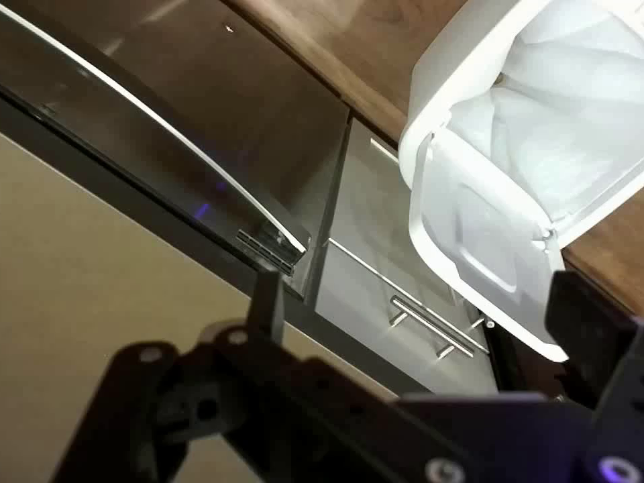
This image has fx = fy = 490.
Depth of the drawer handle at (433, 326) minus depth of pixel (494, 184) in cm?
-16.5 cm
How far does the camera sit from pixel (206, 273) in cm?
43.8 cm
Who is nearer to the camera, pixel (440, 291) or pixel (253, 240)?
pixel (253, 240)
